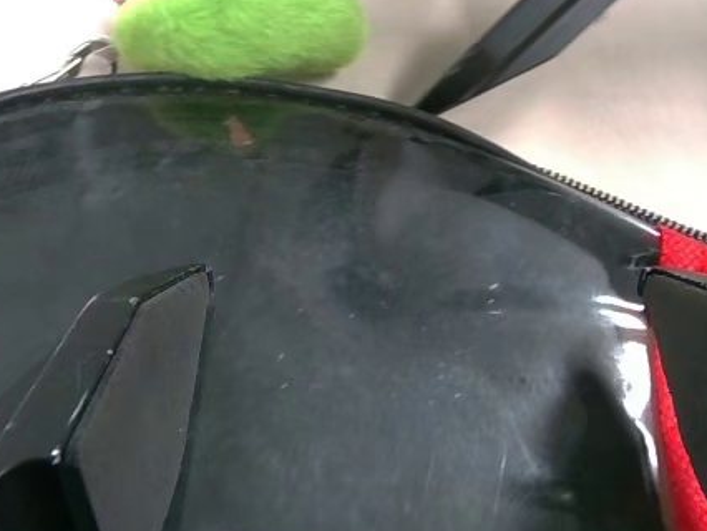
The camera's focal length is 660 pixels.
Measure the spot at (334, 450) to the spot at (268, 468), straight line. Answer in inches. ~0.4 in
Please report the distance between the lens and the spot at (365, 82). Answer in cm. ~17.9 cm
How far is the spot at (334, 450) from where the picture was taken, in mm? ~105 mm
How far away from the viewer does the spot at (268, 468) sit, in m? ~0.102 m
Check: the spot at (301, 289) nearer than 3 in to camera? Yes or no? no
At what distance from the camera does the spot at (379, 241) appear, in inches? ~5.0 in
